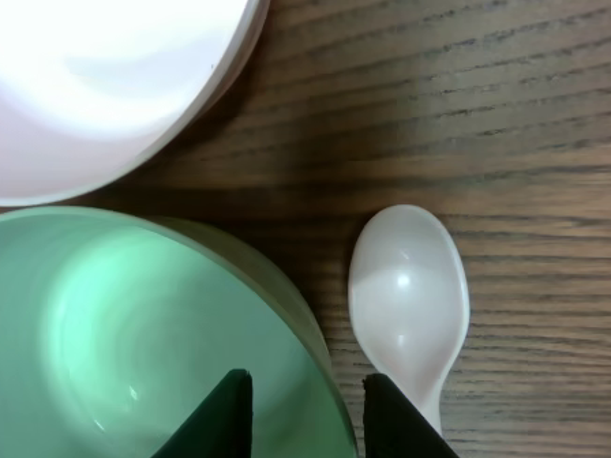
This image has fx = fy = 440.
**Question:** Could you check which is nearer to the camera, point (x=116, y=277) or point (x=573, y=158)?
**Answer:** point (x=573, y=158)

**Question:** i need the depth for point (x=207, y=21)
Measure in inches. Number only.
**Answer:** 5

**Question:** Where along the depth axis is point (x=592, y=267), counting from the camera, in inches? Number only.
**Answer:** 5

